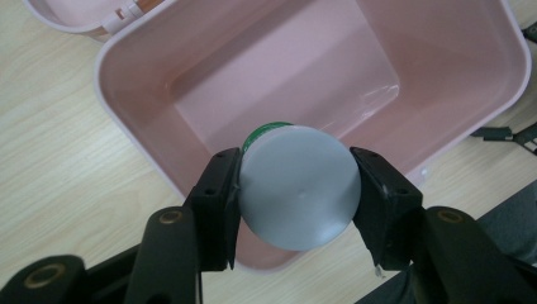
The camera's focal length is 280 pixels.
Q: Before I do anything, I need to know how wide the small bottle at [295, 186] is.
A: 4.0 cm
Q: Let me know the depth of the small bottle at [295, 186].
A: 8.7 cm
